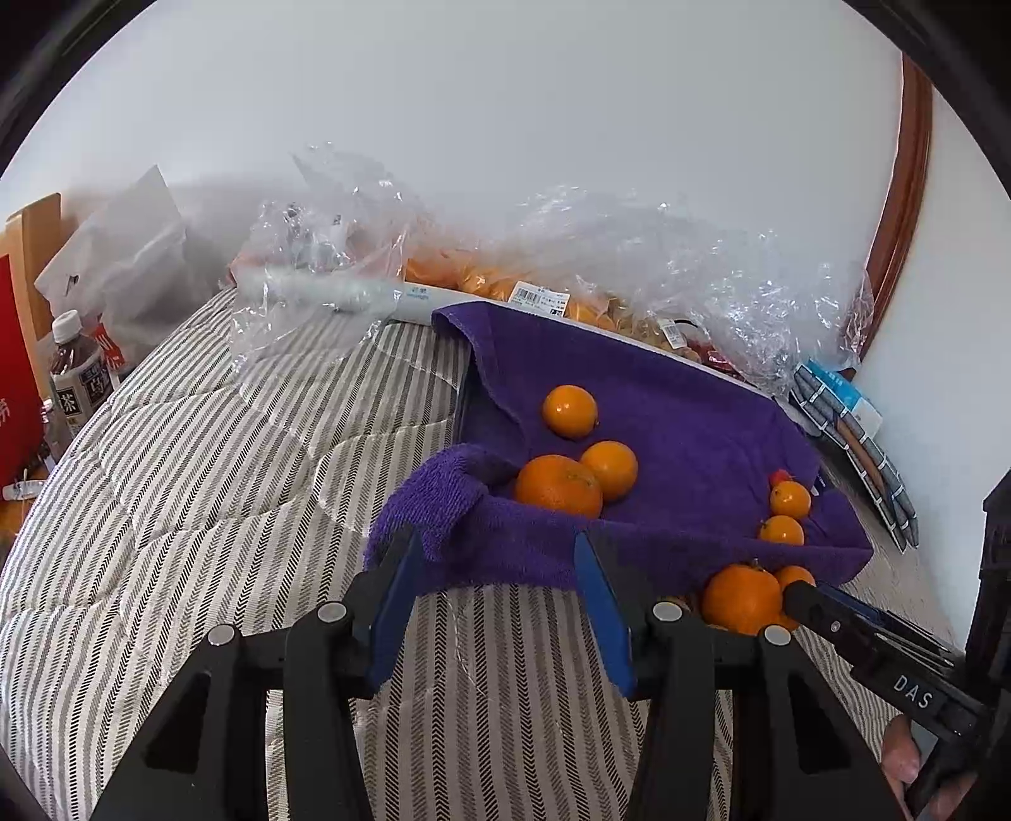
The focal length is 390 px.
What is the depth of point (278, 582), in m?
0.13
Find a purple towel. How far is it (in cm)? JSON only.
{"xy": [707, 440], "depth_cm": 28.7}
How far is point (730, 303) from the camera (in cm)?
39.2
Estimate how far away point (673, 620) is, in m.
0.07
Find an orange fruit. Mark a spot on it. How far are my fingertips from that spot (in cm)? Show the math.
Where the fingertips would meet: at (499, 539), depth ≈ 13.1 cm
Orange fruit: at (556, 483), depth ≈ 16.5 cm
Ahead = object depth − fingertip depth = 16.5 − 13.1 = 3.4 cm
Right of the fingertips ≈ 2.5 cm
Down from the fingertips ≈ -1.5 cm
Straight-line distance = √(ahead² + right² + down²) = √(3.4² + 2.5² + (-1.5)²) = 4.5 cm
